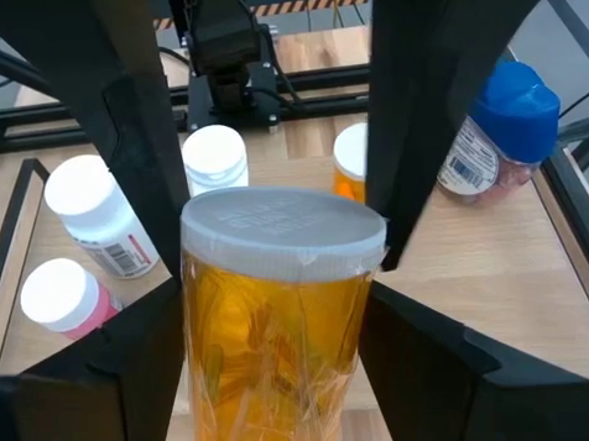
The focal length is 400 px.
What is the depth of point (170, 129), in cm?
9.2
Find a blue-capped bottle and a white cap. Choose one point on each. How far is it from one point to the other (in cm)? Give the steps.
Blue-capped bottle: pixel (504, 143), depth ≈ 23.8 cm
White cap: pixel (286, 234), depth ≈ 8.5 cm
Gap across the image ≈ 15.9 cm
Depth gap = 23.8 - 8.5 = 15.3 cm
Straight-line distance = √(gap across the image² + depth gap²) = √(15.9² + 15.3²) = 22.1 cm
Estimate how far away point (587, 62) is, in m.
1.66
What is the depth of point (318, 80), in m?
0.56
